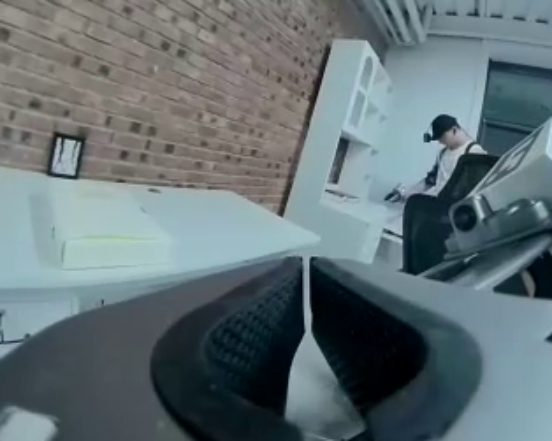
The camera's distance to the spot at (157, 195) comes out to 3 ft.
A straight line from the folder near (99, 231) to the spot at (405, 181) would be 9 ft long.
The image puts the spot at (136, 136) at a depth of 3 ft.
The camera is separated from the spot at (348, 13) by 6 ft.
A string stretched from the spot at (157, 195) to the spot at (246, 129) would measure 2 ft.
